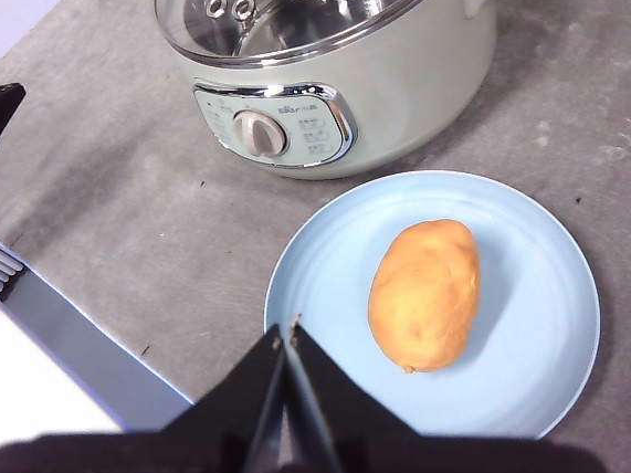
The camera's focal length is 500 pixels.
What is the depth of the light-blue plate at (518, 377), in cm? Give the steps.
True size: about 19.7 cm
Edges: (321, 208), (581, 389)
Size in the image = sqrt((581 - 321)^2 + (389 - 208)^2) = 317 px
Distance from the camera = focal length * true size / size in the image = 500 * 19.7 / 317 = 31.1 cm
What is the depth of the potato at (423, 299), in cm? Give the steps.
True size: about 8.8 cm
Edges: (423, 222), (423, 370)
Size in the image = 370 - 222 = 148 px
Distance from the camera = focal length * true size / size in the image = 500 * 8.8 / 148 = 29.7 cm
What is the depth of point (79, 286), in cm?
45.0
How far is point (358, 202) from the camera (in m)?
0.372
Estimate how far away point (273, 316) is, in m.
0.347
